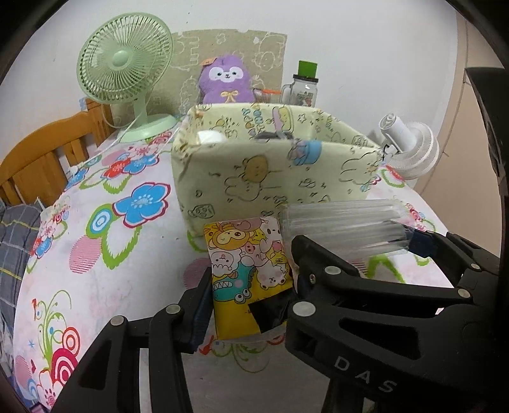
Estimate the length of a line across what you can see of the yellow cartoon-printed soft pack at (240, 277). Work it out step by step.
Physical size ≈ 4.4 cm
Edges: (212, 281), (290, 272)
Size in the image = √((290 − 212)² + (281 − 272)²) = 79 px
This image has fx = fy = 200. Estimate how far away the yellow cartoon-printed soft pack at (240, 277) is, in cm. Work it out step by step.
Distance = focal length × physical size ÷ size in the image = 200 × 4.4 ÷ 79 = 11.1 cm
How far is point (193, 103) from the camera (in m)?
0.506
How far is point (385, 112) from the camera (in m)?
0.639
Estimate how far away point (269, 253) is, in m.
0.114
